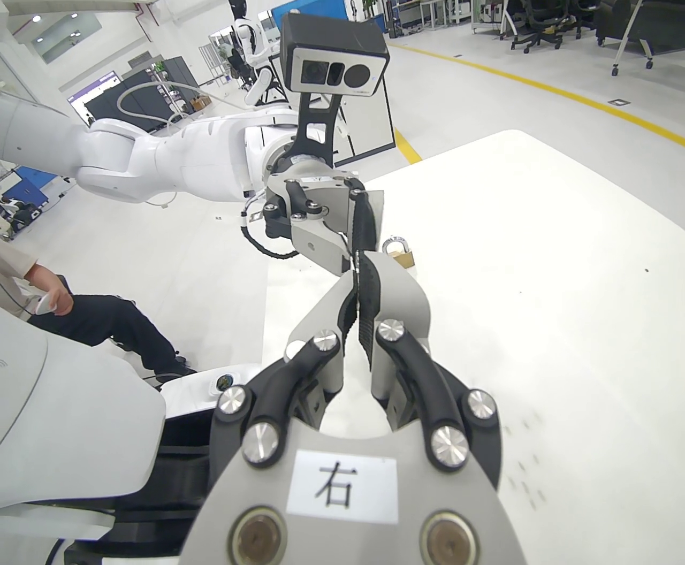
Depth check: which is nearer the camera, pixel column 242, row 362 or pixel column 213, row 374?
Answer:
pixel column 213, row 374
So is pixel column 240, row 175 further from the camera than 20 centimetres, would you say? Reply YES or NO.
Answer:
YES
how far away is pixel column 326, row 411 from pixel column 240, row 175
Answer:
29.8 centimetres
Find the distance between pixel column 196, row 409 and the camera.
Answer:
75.3 centimetres
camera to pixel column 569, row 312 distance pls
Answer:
27.5 centimetres
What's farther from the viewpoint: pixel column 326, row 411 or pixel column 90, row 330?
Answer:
pixel column 90, row 330
